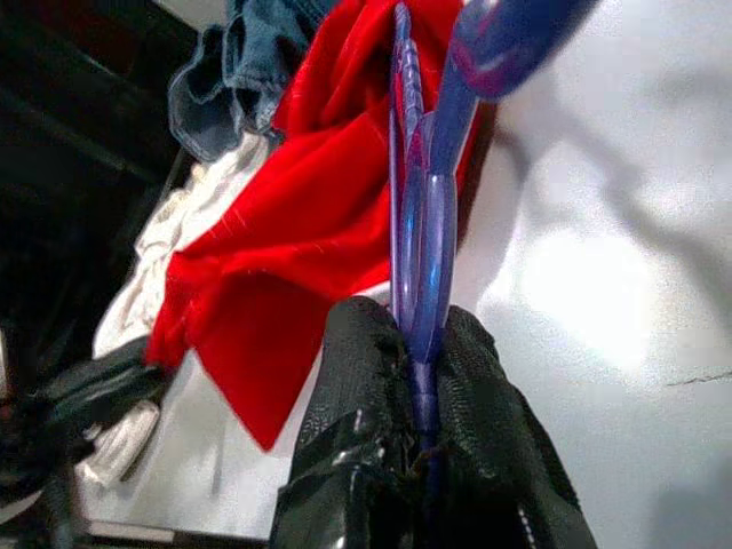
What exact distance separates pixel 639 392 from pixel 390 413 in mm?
90

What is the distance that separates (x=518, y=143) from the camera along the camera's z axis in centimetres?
18.8

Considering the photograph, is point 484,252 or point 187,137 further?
point 187,137

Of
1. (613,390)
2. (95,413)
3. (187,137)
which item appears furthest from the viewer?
(187,137)

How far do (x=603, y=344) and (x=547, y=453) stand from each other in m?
0.082

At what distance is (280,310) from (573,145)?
0.471 ft

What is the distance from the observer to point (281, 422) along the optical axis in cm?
24.3

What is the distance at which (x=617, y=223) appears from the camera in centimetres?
14.2

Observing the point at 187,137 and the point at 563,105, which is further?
the point at 187,137

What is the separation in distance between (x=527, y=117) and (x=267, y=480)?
216 millimetres

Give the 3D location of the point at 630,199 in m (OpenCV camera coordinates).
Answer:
(0.083, -0.021, 0.141)

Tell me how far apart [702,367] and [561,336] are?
39 mm

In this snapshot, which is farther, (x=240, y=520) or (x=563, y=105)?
(x=240, y=520)

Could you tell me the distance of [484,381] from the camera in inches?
2.67

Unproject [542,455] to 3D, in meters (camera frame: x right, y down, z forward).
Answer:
(0.024, 0.025, 0.061)

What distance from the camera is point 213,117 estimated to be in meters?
0.490

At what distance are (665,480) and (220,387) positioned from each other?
0.181 metres

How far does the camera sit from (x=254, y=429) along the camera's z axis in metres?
0.238

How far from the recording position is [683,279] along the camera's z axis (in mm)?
121

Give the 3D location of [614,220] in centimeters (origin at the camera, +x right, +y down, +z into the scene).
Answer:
(7.9, -1.5, 14.3)

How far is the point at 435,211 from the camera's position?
2.85 inches

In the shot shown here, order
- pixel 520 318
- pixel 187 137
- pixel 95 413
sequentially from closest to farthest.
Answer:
1. pixel 520 318
2. pixel 95 413
3. pixel 187 137

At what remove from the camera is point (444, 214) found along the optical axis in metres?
0.072
